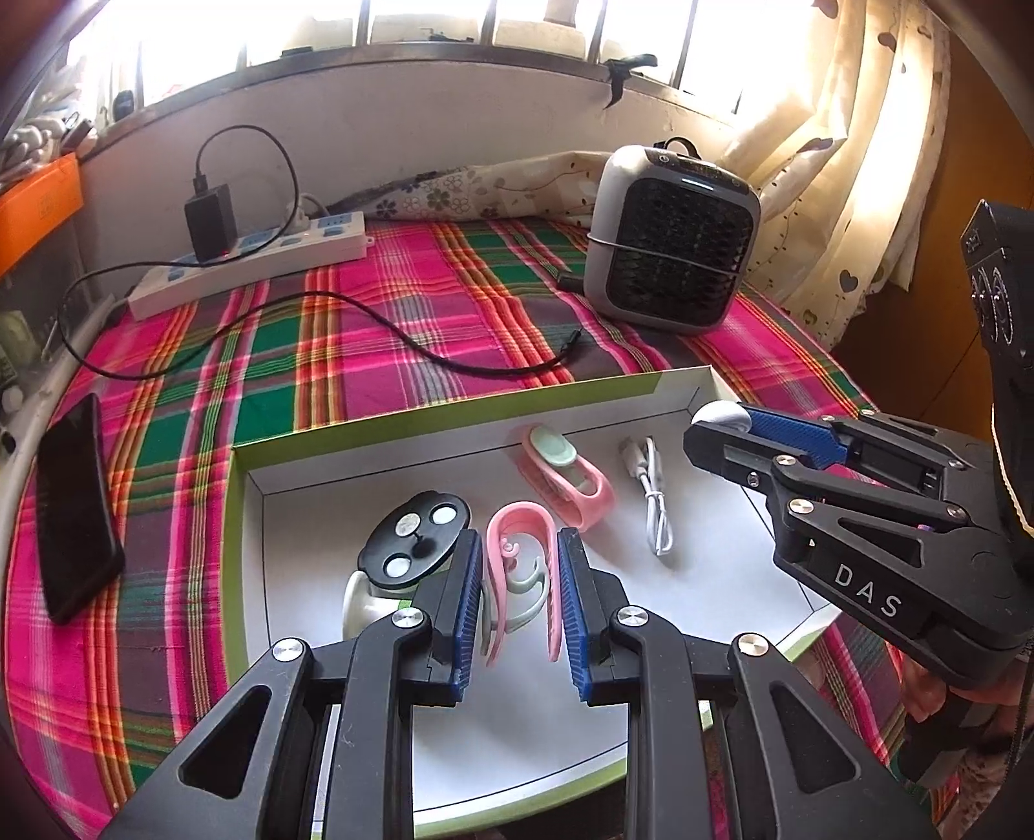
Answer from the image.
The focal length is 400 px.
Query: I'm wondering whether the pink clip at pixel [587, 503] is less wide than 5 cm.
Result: Yes.
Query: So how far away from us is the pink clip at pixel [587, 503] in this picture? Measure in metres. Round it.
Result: From the lens, the pink clip at pixel [587, 503] is about 0.16 m away.
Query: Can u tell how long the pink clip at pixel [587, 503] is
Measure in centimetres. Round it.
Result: The actual length of the pink clip at pixel [587, 503] is close to 5 cm.
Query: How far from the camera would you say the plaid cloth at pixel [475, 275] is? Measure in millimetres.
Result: Relative to the camera, the plaid cloth at pixel [475, 275] sits at a depth of 312 mm.
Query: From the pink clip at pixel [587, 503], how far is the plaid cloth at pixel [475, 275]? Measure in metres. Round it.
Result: Taking depth into account, the pink clip at pixel [587, 503] and the plaid cloth at pixel [475, 275] are 0.23 m apart.
